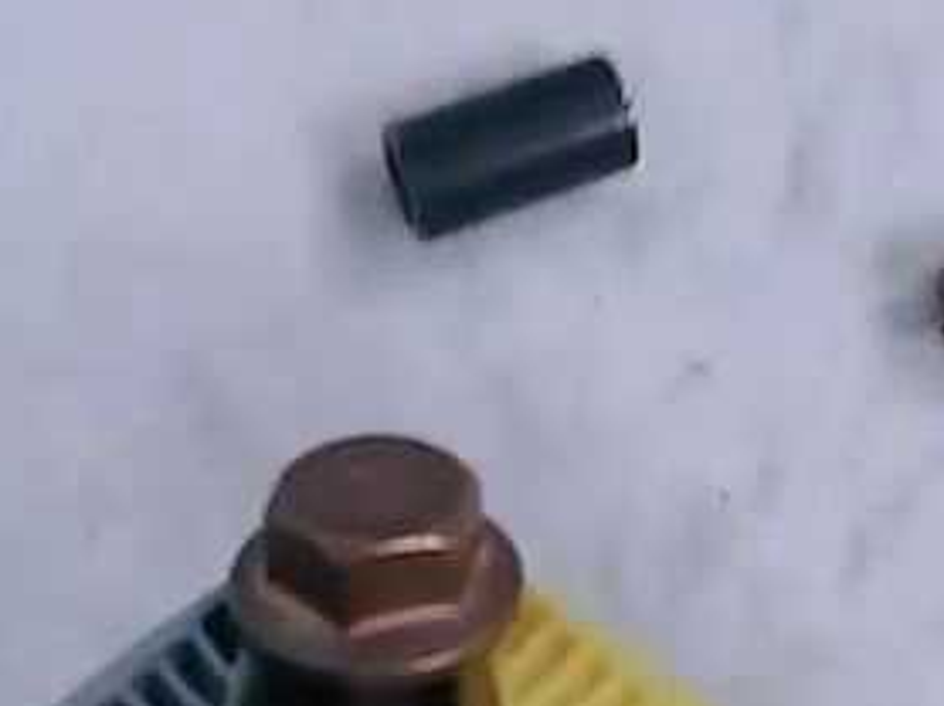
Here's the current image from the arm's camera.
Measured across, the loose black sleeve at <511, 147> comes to 1.7 cm.
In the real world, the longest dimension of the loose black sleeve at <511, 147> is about 3.5 cm.
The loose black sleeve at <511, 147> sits 21.6 cm from the camera.
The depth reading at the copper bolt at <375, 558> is 10.8 cm.
